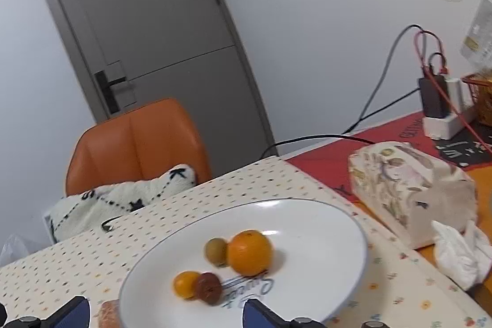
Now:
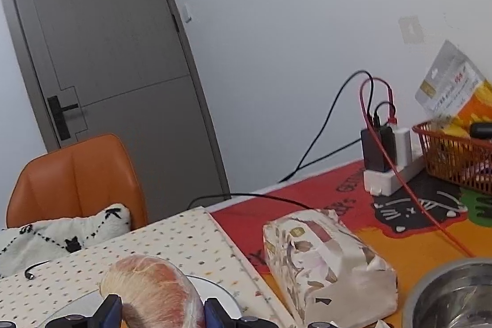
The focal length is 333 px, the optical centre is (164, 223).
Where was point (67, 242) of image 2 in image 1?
[132, 205]
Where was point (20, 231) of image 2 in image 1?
[82, 197]
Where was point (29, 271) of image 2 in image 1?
[106, 224]
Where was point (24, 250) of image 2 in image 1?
[87, 215]
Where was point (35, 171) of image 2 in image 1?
[93, 139]
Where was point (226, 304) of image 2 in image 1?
[335, 216]
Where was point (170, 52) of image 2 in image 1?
[213, 23]
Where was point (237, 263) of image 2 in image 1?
[326, 193]
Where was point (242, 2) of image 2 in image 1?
out of view
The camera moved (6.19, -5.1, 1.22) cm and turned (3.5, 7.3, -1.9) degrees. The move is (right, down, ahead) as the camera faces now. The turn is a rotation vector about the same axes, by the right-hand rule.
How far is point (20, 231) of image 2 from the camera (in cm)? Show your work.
Same point in image 1: (82, 197)
Lens distortion: too large to triangulate
Depth ≈ 89.2 cm
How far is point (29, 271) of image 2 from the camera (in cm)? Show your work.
Same point in image 1: (106, 224)
Lens distortion: too large to triangulate
Depth ≈ 54.5 cm
